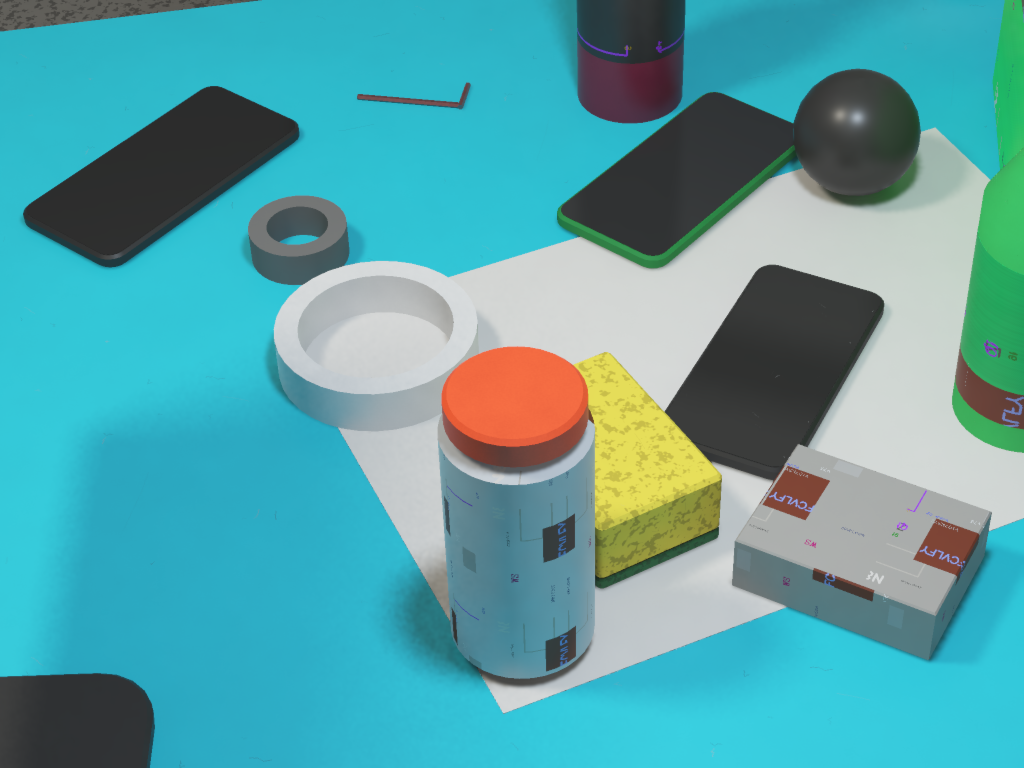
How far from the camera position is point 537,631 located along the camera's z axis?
0.87 meters

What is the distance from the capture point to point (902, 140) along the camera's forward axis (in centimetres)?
109.3

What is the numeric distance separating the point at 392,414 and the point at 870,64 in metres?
0.40

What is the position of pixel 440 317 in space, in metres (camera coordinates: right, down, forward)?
(-0.036, -0.033, 1.055)

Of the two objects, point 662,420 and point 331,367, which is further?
point 331,367

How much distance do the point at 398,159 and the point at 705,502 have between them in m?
0.33

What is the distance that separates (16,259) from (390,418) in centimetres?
24.5

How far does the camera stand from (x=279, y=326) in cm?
103.0

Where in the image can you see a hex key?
[419, 101]

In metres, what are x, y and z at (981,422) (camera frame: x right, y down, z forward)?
(0.219, 0.018, 0.986)

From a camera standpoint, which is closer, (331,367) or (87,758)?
(87,758)

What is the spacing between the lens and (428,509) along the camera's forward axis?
38.15 inches

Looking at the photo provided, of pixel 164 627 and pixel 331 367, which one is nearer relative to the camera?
pixel 164 627

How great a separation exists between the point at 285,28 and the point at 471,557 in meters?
0.52

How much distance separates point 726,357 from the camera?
1028 millimetres

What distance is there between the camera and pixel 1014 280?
92.5 cm

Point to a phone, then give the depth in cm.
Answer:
(160, 176), 115.0 cm

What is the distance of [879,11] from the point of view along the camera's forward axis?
49.88 inches

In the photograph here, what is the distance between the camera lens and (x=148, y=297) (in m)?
1.09
